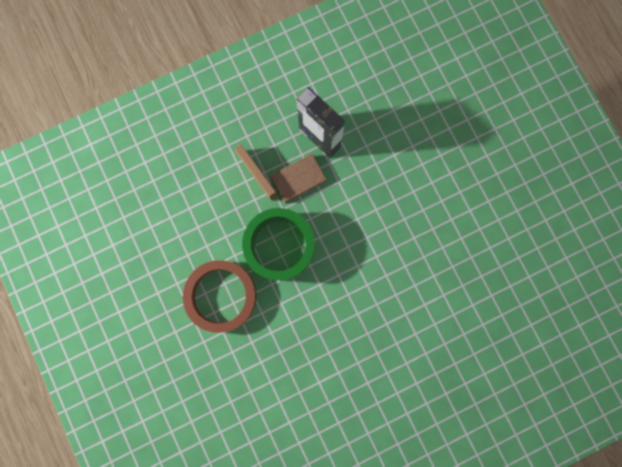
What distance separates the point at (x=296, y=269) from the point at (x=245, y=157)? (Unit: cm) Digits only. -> 18
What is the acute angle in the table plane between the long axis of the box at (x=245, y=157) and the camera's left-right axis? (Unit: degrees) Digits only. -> 54
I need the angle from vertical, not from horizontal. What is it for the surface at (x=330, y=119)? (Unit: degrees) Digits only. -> 90
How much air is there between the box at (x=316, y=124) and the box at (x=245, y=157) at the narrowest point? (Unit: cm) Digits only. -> 9
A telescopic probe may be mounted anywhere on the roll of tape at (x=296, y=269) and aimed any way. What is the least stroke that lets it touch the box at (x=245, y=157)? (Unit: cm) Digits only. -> 2
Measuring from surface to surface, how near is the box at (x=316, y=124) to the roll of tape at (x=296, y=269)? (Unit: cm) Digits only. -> 10
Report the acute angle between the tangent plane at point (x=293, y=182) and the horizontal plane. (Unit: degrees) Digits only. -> 0
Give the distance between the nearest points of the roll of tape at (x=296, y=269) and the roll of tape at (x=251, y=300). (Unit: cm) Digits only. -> 1
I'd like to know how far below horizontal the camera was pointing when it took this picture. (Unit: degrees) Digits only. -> 83
